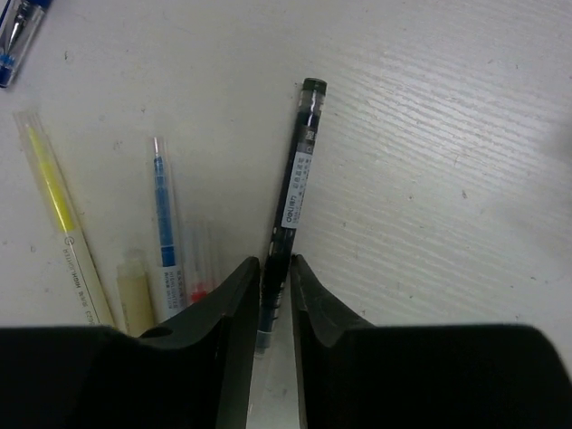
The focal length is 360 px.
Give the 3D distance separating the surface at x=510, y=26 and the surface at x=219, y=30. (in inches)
4.4 inches
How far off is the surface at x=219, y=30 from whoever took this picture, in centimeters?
14.1 centimeters
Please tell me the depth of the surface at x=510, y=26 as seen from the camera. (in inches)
5.3 inches
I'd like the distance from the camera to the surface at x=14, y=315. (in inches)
6.4 inches
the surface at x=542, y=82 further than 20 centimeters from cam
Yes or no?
no
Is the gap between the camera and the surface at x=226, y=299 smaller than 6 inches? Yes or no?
yes
